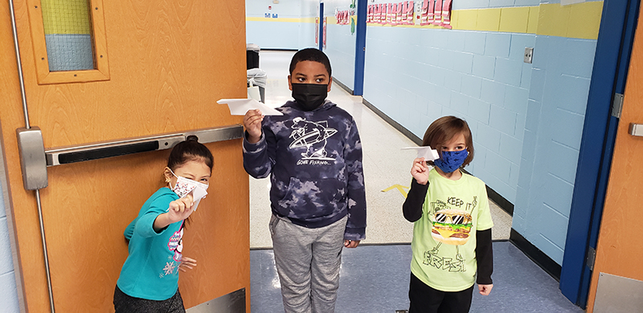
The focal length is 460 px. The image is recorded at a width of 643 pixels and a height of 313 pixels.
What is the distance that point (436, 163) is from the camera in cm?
171

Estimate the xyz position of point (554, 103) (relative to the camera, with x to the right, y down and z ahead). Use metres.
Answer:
(1.34, -0.30, 2.63)

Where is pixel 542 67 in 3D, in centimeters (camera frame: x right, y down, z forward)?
(134, -54, 277)

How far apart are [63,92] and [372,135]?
496cm

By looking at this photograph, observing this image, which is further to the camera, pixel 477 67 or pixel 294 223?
pixel 477 67

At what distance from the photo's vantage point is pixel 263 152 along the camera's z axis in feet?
5.38

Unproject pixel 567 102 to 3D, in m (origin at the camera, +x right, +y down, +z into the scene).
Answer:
(1.35, -0.30, 2.52)

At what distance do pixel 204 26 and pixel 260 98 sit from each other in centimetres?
426

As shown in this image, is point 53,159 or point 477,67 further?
point 477,67

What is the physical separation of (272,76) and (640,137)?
33.2 feet

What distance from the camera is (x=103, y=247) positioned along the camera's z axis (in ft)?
5.28

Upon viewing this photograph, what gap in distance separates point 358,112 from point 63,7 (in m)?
6.52

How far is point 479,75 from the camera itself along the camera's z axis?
4.09m

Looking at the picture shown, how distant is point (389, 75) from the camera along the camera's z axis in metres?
6.80

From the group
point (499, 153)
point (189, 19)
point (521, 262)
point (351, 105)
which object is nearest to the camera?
point (189, 19)

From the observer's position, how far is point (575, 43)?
8.11 ft

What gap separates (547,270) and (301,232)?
1.74 meters

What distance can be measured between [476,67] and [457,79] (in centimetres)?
36

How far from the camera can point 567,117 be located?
252cm

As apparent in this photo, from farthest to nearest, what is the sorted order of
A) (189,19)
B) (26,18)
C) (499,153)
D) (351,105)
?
(351,105) → (499,153) → (189,19) → (26,18)

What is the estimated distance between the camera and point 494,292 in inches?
98.1

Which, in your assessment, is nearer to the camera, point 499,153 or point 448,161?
point 448,161

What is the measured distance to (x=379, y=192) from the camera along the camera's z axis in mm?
4055
